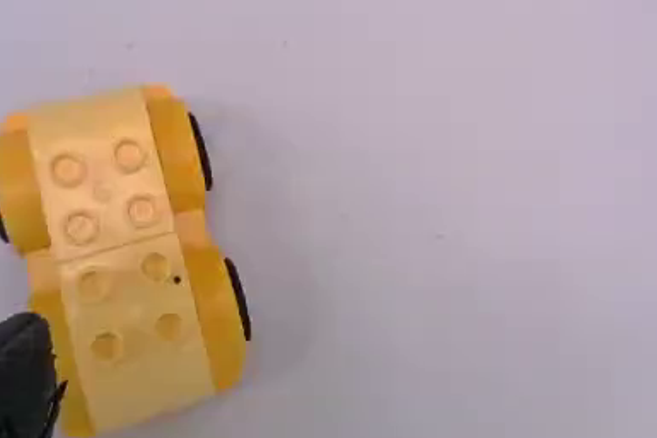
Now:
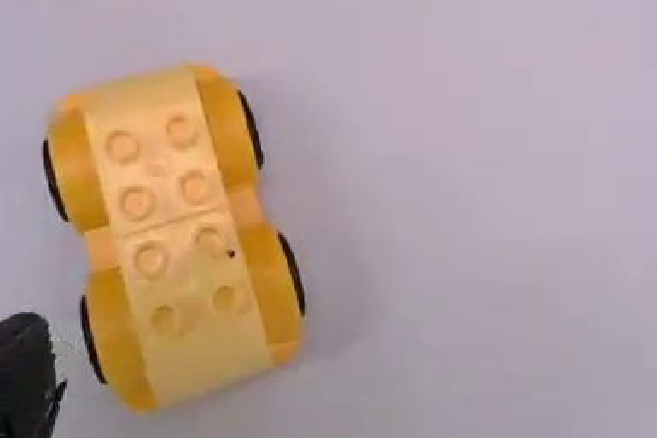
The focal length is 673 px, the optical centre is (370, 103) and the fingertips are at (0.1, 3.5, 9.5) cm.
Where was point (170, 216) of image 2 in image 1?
[115, 241]
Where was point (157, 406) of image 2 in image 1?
[97, 435]
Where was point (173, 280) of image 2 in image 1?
[115, 307]
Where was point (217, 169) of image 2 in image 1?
[165, 194]
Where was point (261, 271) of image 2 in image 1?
[207, 298]
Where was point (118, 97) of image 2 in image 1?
[65, 119]
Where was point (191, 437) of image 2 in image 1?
out of view
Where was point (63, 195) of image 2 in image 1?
[5, 216]
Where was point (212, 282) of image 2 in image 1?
[155, 309]
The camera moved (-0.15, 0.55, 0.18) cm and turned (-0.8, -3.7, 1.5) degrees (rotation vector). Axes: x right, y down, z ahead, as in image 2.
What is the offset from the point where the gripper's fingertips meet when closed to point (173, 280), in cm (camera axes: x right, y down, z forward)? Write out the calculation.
Match in image 1: (115, 307)
Lens distortion: small
Without the rotation = (115, 307) rotated by (0.8, 3.7, -1.5) degrees = (170, 298)
Disparity in y = 298 - 280 = 18 px
Pixels from centre = 298 - 103 = 195 px
Depth = (focal length * move down - pixels from centre * move ahead) / disparity = (673 * 0.55 - 195 * 0.18) / 18 = (370.15 - 35.1) / 18 = 335.05 / 18 = 18.6 cm
Right of the camera = (x - centre x) * depth / focal length = (173 - 370) * 18.6 / 673 = -5.4 cm
Down from the camera = (y - centre y) * depth / focal length = (280 - 103) * 18.6 / 673 = 4.9 cm
From the fingertips = (right, down, depth) - fingertips = (-5.4, 4.9, 18.6) - (0.1, 3.5, 9.5) = (-5.5, 1.4, 9.1) cm
Would the fingertips close on that exact spot? no
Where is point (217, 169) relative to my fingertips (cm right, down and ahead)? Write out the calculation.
Match in image 1: (165, 194)
Lens distortion: small
Without the rotation = (165, 194) rotated by (0.8, 3.7, -1.5) degrees = (214, 188)
Disparity in y = 188 - 169 = 19 px
Pixels from centre = 188 - 103 = 85 px
Depth = (focal length * move down - pixels from centre * move ahead) / disparity = (673 * 0.55 - 85 * 0.18) / 19 = (370.15 - 15.3) / 19 = 354.85 / 19 = 18.7 cm
Right of the camera = (x - centre x) * depth / focal length = (217 - 370) * 18.7 / 673 = -4.3 cm
Down from the camera = (y - centre y) * depth / focal length = (169 - 103) * 18.7 / 673 = 1.8 cm
From the fingertips = (right, down, depth) - fingertips = (-4.3, 1.8, 18.7) - (0.1, 3.5, 9.5) = (-4.4, -1.7, 9.2) cm
Would the fingertips close on that exact spot? no
